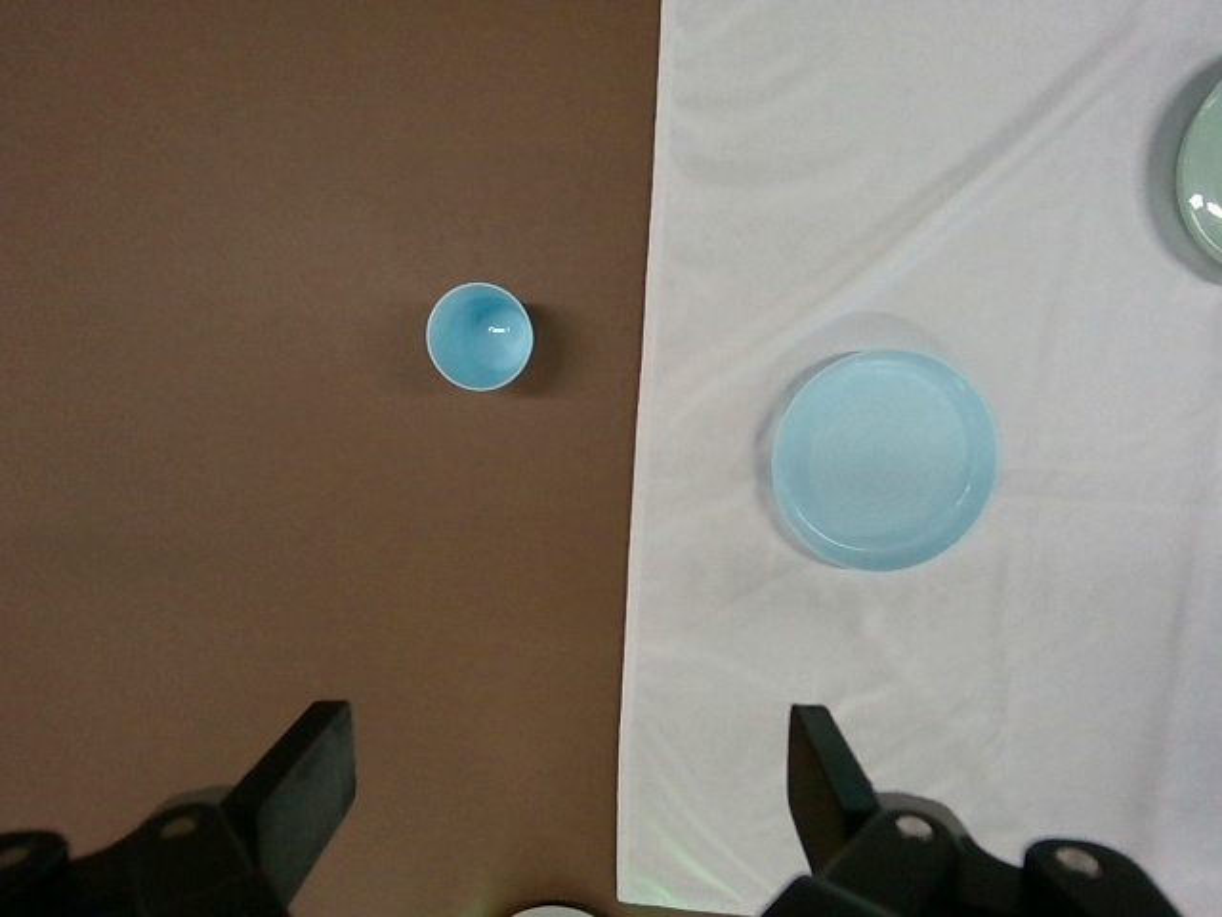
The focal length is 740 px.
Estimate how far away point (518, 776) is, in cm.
66.8
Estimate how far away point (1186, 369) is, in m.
0.606
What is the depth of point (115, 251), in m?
0.600
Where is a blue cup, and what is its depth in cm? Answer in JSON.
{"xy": [480, 339], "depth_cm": 60.7}
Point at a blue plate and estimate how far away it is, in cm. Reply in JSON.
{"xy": [883, 461], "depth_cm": 61.4}
